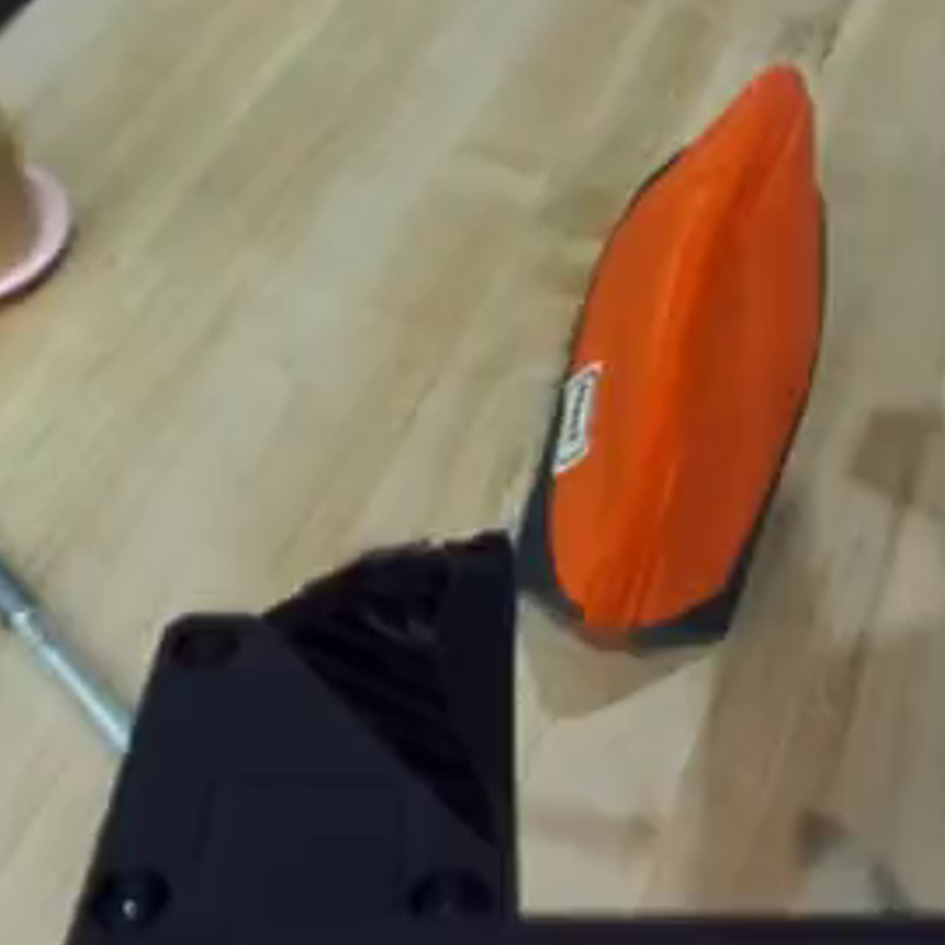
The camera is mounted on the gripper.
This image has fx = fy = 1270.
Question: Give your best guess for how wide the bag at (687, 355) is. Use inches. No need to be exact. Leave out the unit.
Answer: 3

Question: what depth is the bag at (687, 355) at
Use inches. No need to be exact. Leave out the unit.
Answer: 15

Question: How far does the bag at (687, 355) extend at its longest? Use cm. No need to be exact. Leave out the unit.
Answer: 22

